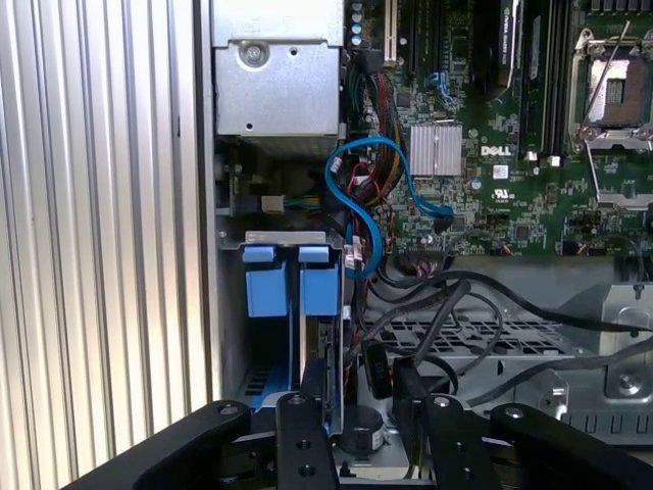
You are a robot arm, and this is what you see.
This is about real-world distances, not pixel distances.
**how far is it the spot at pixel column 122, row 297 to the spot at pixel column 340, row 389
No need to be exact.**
Roughly 25 cm

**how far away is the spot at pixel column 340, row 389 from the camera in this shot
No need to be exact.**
Roughly 24 cm

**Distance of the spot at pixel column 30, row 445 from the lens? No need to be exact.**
Roughly 39 cm

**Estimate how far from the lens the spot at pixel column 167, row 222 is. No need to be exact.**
Roughly 37 cm

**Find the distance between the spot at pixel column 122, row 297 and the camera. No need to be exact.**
Roughly 38 cm

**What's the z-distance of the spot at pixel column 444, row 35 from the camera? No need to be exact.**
Roughly 34 cm

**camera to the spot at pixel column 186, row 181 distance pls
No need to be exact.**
Roughly 37 cm

